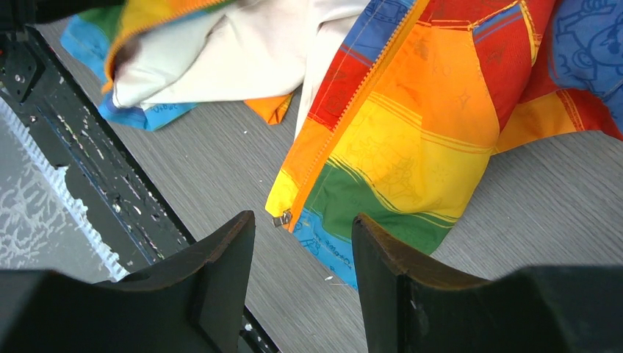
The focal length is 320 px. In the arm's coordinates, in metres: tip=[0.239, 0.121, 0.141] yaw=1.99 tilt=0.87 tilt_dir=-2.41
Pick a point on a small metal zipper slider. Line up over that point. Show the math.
Small metal zipper slider: at (280, 220)
Where the gripper would land: (345, 197)
Error right in the picture ≈ -0.073 m
Error up in the picture ≈ -0.030 m
Picture right, in the arm's axes = (cos(yaw), sin(yaw)) = (cos(1.99), sin(1.99)) = (-0.407, 0.913)
Picture up, in the arm's axes = (-sin(yaw), cos(yaw)) = (-0.913, -0.407)
Move = error right × picture right + error up × picture up = -0.073 × (-0.407, 0.913) + (-0.030) × (-0.913, -0.407) = (0.057, -0.054) m
Goal = tip + move = (0.239, 0.121) + (0.057, -0.054) = (0.296, 0.067) m
Distance to move = √(0.057² + (-0.054)²) = 0.079 m
Lined up before the move (within 0.02 m)? 0.079 ≥ 0.02, so no
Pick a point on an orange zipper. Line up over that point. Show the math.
Orange zipper: at (399, 36)
Where the gripper would land: (345, 197)
Error right in the picture ≈ 0.038 m
Error up in the picture ≈ 0.109 m
Picture right, in the arm's axes = (cos(yaw), sin(yaw)) = (cos(1.99), sin(1.99)) = (-0.407, 0.913)
Picture up, in the arm's axes = (-sin(yaw), cos(yaw)) = (-0.913, -0.407)
Move = error right × picture right + error up × picture up = 0.038 × (-0.407, 0.913) + 0.109 × (-0.913, -0.407) = (-0.115, -0.010) m
Goal = tip + move = (0.239, 0.121) + (-0.115, -0.010) = (0.124, 0.111) m
Distance to move = √((-0.115)² + (-0.010)²) = 0.115 m
Lined up before the move (within 0.02 m)? 0.115 ≥ 0.02, so no
